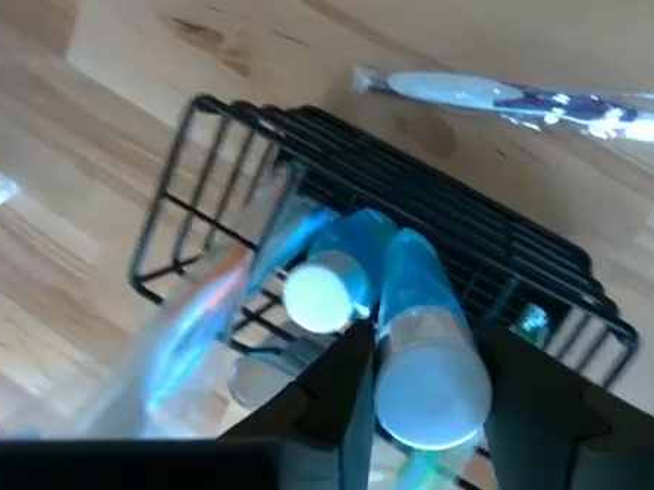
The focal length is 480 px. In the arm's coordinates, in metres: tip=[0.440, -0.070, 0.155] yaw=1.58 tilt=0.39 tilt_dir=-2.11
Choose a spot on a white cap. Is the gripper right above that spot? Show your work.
White cap: at (326, 291)
Spot straight below the gripper: (427, 351)
Error right in the picture ≈ -0.033 m
Error up in the picture ≈ 0.008 m
Picture right, in the arm's axes = (cos(yaw), sin(yaw)) = (cos(1.58), sin(1.58)) = (-0.009, 1.000)
Picture up, in the arm's axes = (-sin(yaw), cos(yaw)) = (-1.000, -0.009)
Move = error right × picture right + error up × picture up = -0.033 × (-0.009, 1.000) + 0.008 × (-1.000, -0.009) = (-0.008, -0.033) m
Goal = tip + move = (0.440, -0.070) + (-0.008, -0.033) = (0.432, -0.103) m
Length of the move = √((-0.008)² + (-0.033)²) = 0.034 m
Lined up (within 0.02 m)? 0.034 ≥ 0.02, so no
